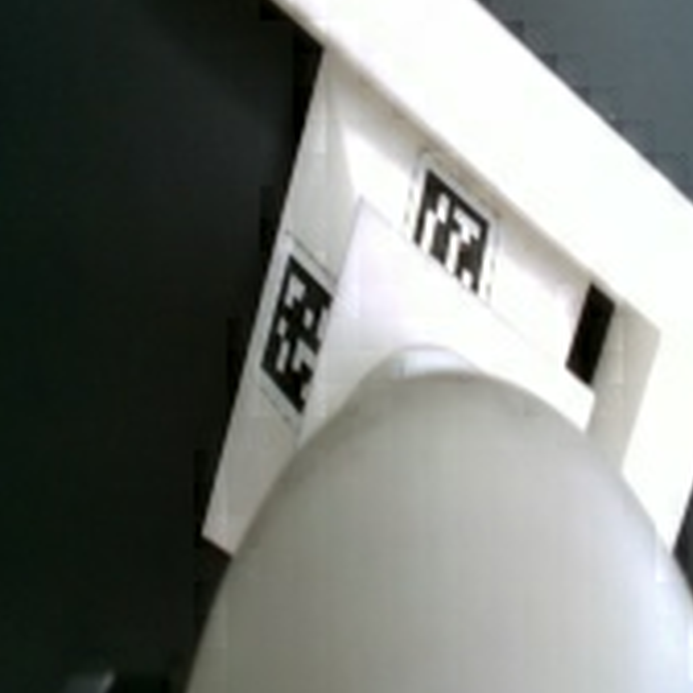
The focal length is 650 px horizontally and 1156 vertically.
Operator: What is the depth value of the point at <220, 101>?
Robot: Estimated at 18.9 cm.
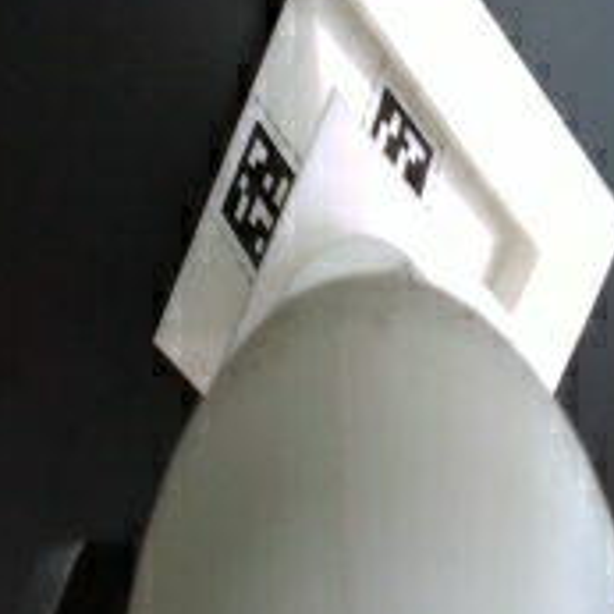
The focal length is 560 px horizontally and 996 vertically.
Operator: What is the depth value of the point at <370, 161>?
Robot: Estimated at 12.9 cm.
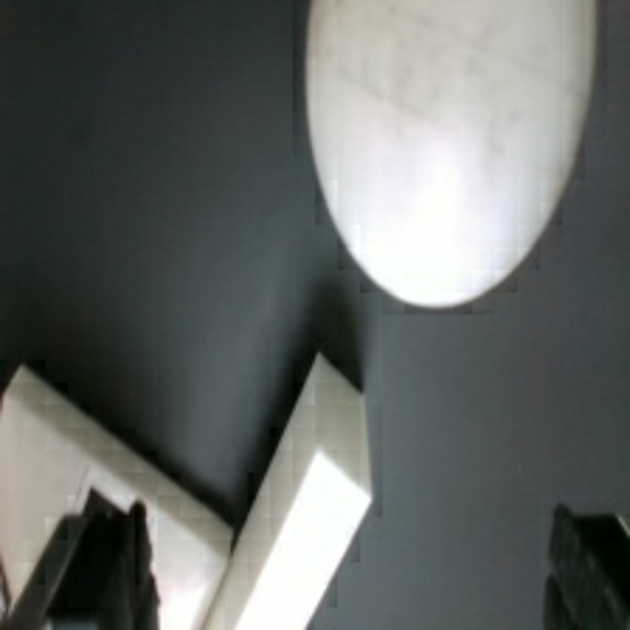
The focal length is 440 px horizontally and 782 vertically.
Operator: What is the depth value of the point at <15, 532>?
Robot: Estimated at 16.3 cm.
